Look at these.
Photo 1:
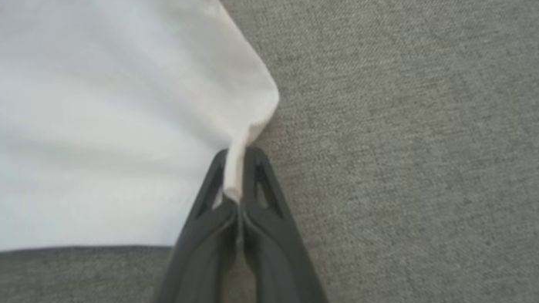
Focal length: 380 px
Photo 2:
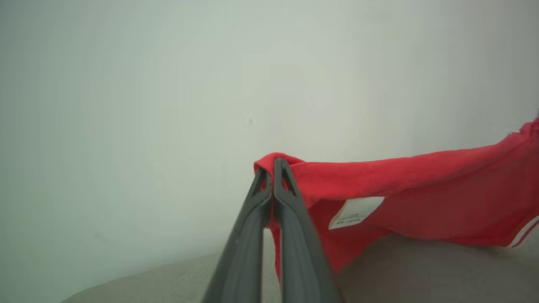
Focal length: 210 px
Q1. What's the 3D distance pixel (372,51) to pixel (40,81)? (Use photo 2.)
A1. Roughly 77.0 cm.

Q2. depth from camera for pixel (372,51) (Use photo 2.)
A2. 57.1 cm from the camera.

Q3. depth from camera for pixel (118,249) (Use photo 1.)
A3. Depth: 9.9 cm.

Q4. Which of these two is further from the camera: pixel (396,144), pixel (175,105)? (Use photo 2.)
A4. Pixel (396,144) is further away.

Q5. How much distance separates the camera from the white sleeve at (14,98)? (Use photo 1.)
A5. Looks like 10.6 cm.

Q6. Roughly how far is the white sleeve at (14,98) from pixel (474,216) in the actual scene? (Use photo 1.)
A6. Looks like 13.3 cm.

